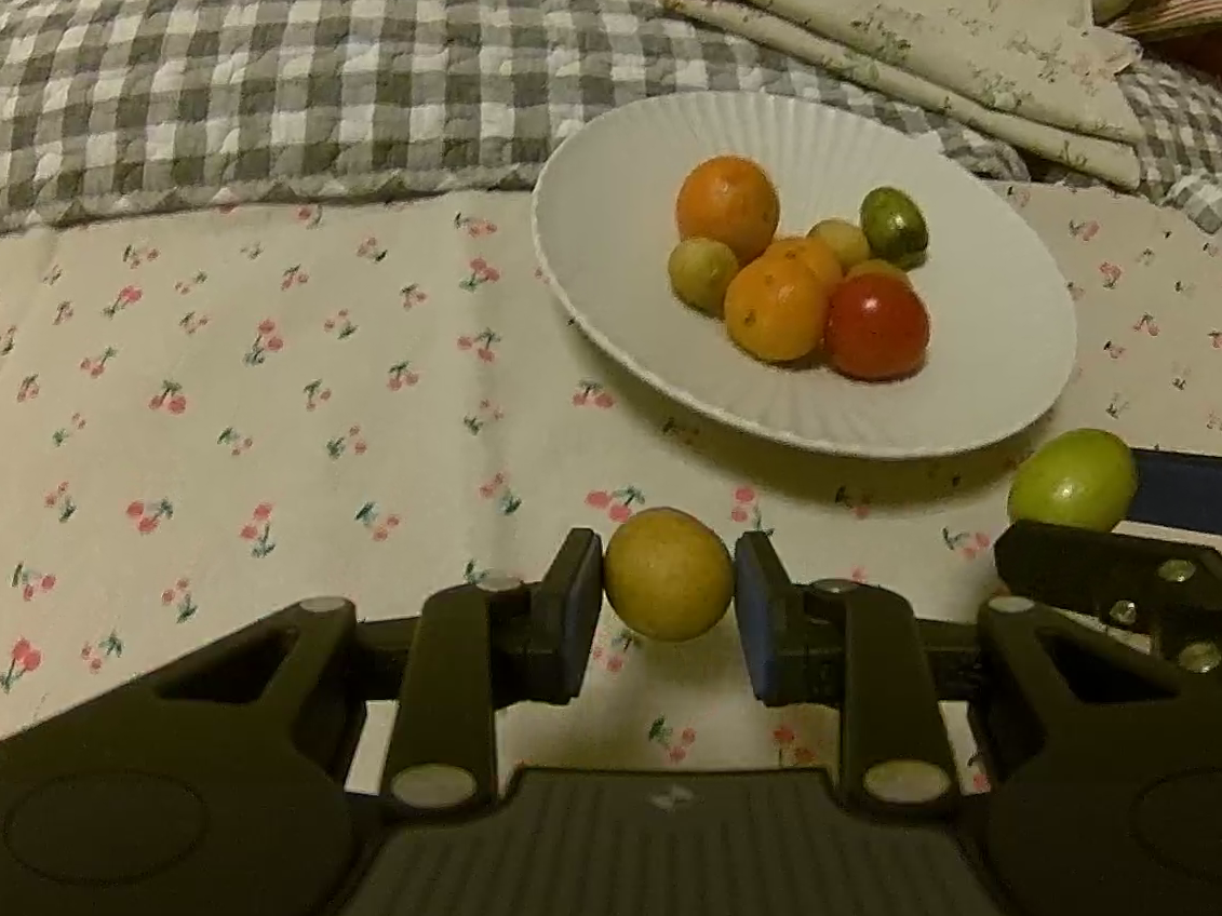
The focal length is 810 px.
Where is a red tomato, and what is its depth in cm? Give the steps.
Location: (876, 324)
Edges: (876, 268), (876, 381)
Apparent span = 381 - 268 = 113 px
True span ≈ 3.9 cm
Distance from the camera = focal length · true span / apparent span = 810 · 3.9 / 113 = 28.0 cm
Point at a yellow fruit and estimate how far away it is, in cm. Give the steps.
Location: (668, 574)
Edges: (669, 508), (669, 642)
Apparent span = 642 - 508 = 134 px
True span ≈ 2.5 cm
Distance from the camera = focal length · true span / apparent span = 810 · 2.5 / 134 = 15.1 cm
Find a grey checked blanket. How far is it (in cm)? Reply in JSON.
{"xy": [246, 32], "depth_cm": 31.1}
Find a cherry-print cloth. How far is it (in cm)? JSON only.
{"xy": [141, 455], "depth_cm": 22.3}
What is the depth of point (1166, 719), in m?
0.06
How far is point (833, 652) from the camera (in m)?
0.10
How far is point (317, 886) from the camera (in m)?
0.05
